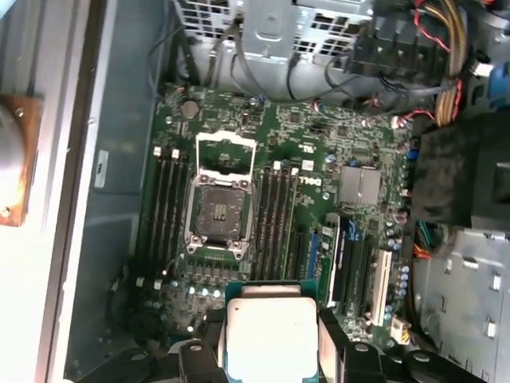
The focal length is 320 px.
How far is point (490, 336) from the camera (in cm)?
26.2
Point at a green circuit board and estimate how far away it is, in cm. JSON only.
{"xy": [324, 165], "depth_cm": 37.5}
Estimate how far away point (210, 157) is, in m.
0.371
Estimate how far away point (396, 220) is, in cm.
37.6
